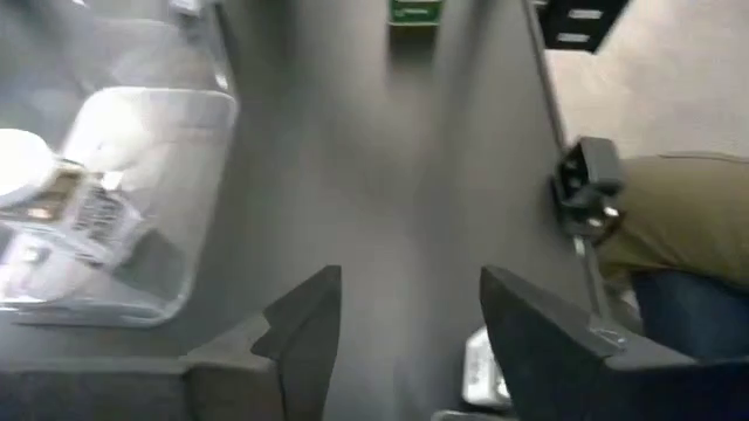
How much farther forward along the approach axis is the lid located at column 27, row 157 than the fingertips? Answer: Roughly 108 mm ahead of the tips.
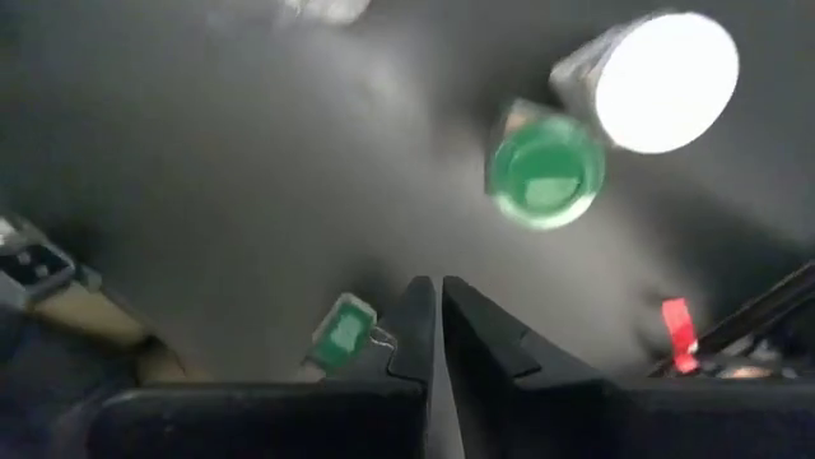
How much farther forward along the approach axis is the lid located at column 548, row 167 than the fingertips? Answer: Roughly 63 mm ahead of the tips.
